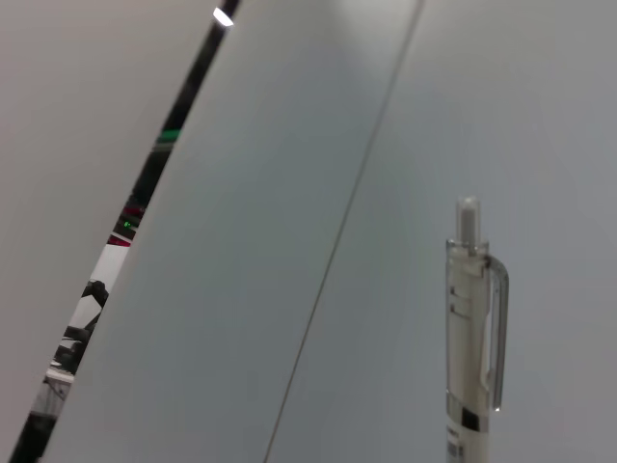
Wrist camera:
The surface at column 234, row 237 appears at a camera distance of 73.1 centimeters.
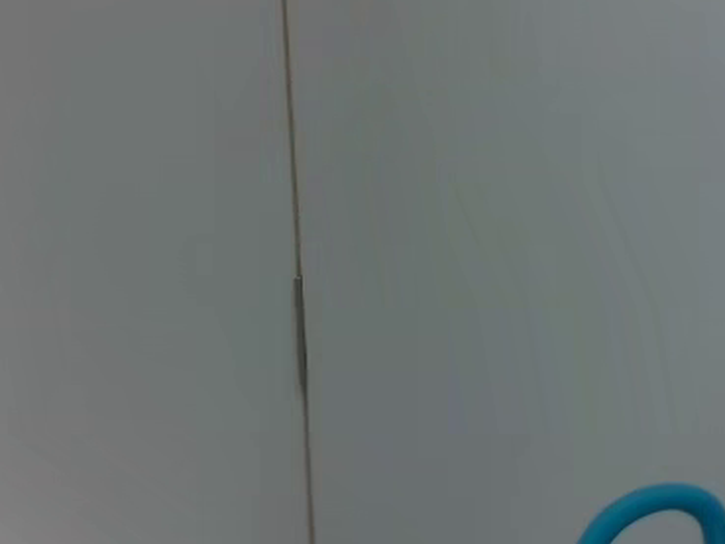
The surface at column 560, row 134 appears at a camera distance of 38.7 centimeters.
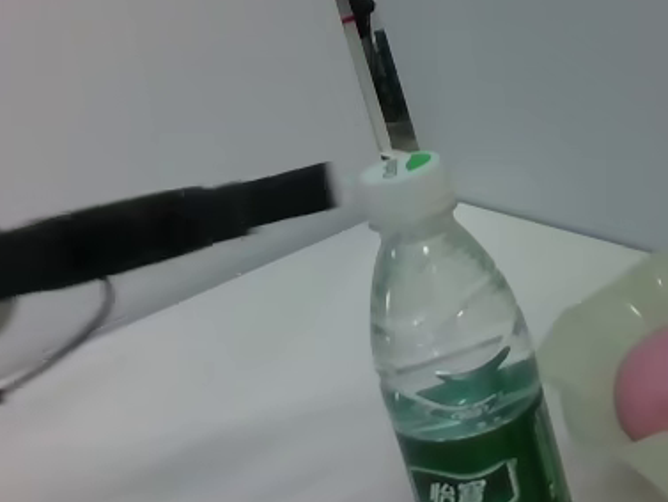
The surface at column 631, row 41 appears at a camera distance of 63.0 centimeters.
